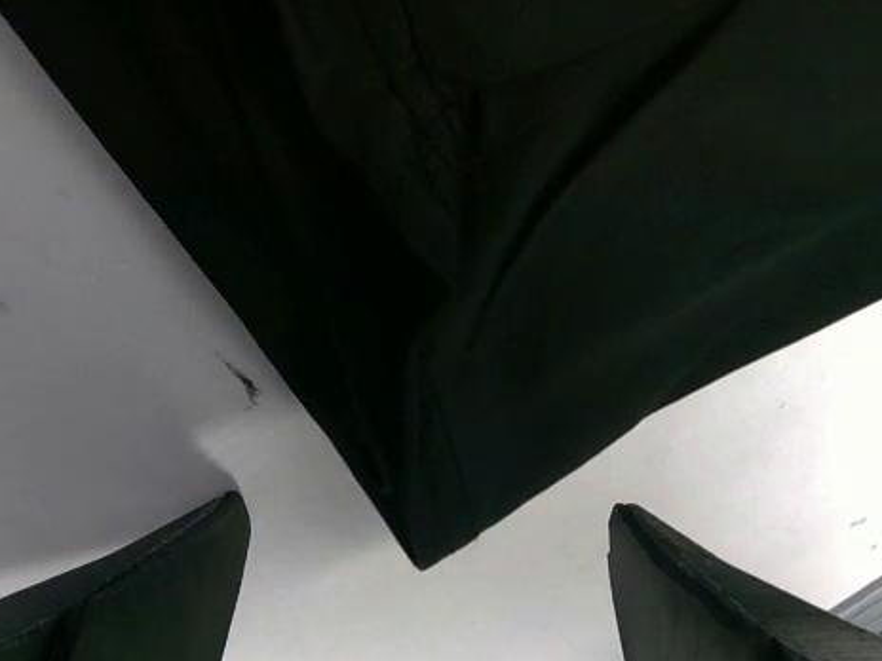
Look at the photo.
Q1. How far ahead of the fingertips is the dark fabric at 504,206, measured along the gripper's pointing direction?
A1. 2.6 cm

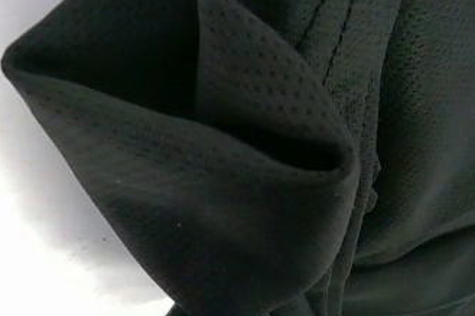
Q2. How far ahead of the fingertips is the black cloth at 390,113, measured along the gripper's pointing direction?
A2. 1.3 cm

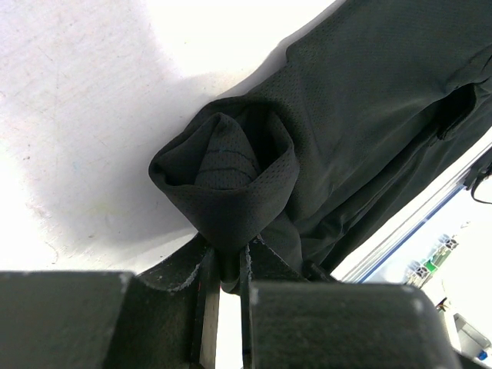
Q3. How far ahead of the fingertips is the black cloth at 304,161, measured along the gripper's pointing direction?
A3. 2.0 cm

